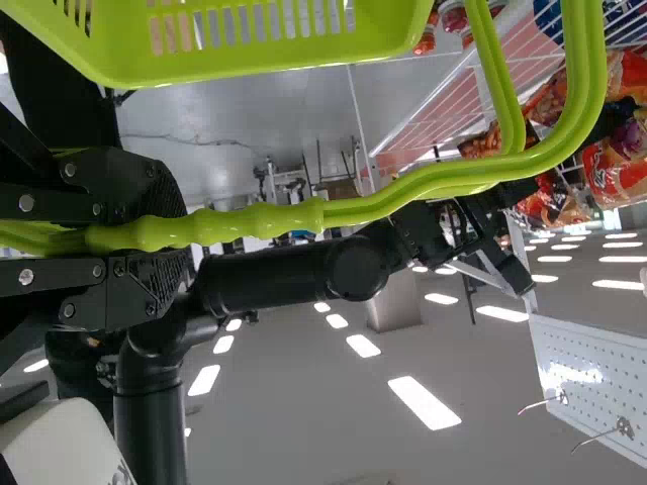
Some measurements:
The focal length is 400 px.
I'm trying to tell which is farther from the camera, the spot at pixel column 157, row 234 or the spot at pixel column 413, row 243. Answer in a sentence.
The spot at pixel column 413, row 243 lies farther out.
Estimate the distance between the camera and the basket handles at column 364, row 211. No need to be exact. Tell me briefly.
Depth: 16 centimeters.
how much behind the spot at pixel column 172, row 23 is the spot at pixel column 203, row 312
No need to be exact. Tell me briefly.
Approximately 14 centimeters.
